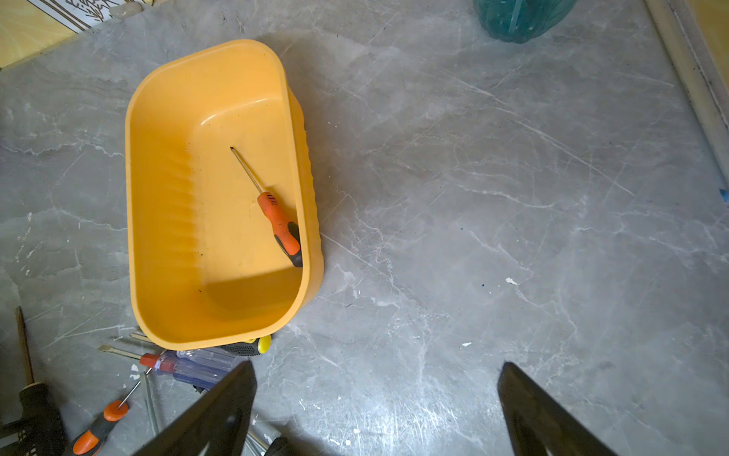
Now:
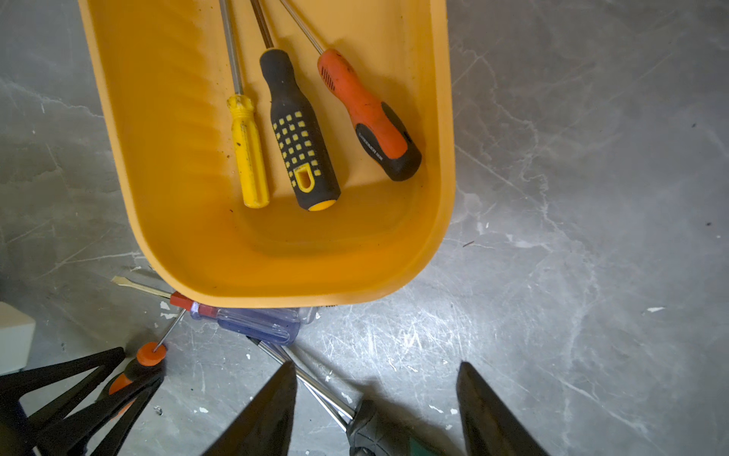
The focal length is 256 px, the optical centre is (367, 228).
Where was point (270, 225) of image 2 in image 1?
[221, 298]
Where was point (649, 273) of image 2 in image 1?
[458, 319]
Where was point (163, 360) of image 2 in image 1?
[124, 418]
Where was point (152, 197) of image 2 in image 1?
[143, 280]
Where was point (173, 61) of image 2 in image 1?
[171, 201]
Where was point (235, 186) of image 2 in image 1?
[204, 274]
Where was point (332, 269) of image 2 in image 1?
[252, 323]
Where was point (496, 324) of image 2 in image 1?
[371, 363]
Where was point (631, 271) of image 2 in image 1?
[448, 318]
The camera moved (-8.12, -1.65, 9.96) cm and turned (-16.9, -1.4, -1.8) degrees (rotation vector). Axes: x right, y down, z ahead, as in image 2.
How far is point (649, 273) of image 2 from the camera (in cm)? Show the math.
Same point in image 1: (458, 319)
Lens distortion: small
With the camera's turn undone = (458, 319) rotated by (16.9, 1.4, 1.8) degrees = (458, 243)
Disparity in x = 458 − 649 = -191 px
Pixels from centre = 458 − 367 = 91 px
Depth = (focal length × move right − pixels from centre × move ahead) / disparity = (256 × (-8.12) − 91 × 9.96) / (-191) = (-2078.72 − 906.36) / (-191) = -2985.08 / (-191) = 15.6 cm
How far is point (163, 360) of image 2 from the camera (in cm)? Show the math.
Same point in image 1: (124, 418)
Lens distortion: small, but non-square pixels can throw off triangulation
Depth by eye ≈ 23.6 cm
